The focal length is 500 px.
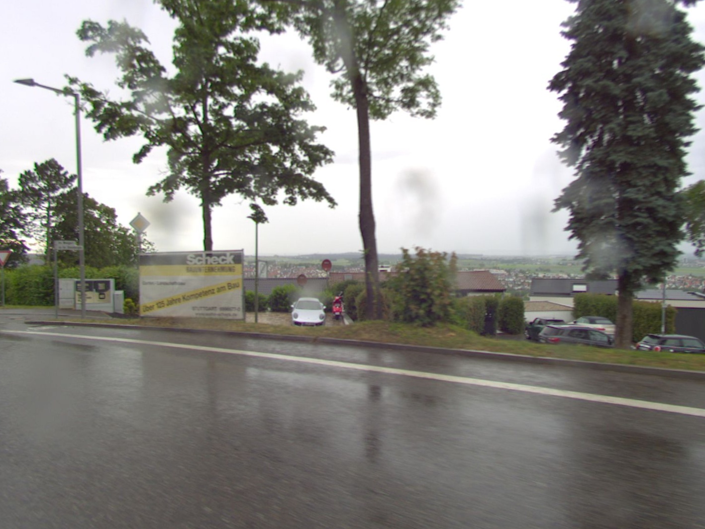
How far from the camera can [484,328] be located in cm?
851

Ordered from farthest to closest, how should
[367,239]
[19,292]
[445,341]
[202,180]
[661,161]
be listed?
[19,292] → [202,180] → [661,161] → [367,239] → [445,341]

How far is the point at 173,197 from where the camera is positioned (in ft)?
53.9

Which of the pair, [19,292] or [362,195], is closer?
[362,195]

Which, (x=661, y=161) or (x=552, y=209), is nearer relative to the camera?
(x=661, y=161)

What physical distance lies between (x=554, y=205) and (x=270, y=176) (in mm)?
8145

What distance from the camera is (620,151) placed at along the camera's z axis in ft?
38.8

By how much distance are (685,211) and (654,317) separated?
56.9ft

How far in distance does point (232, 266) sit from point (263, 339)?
3520 millimetres

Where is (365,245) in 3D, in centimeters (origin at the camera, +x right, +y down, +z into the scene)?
(28, -40, 1057)

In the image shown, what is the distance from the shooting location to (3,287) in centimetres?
3173

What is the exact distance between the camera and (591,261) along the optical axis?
1286 centimetres

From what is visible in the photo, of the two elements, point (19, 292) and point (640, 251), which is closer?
point (640, 251)

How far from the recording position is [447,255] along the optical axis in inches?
387

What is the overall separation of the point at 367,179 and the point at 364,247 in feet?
4.60

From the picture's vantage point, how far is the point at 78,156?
1773 cm

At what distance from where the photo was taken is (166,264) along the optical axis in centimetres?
1378

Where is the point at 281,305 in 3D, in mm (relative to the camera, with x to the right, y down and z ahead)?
(-4388, 2473, 30588)

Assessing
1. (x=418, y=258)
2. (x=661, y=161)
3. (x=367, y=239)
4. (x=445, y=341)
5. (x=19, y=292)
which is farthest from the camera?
(x=19, y=292)

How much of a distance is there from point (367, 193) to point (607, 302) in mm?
26151

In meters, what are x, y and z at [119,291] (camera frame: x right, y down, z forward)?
(-12.55, 1.39, 26.81)

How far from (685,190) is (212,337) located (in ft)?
38.0

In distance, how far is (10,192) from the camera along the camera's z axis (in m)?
67.6
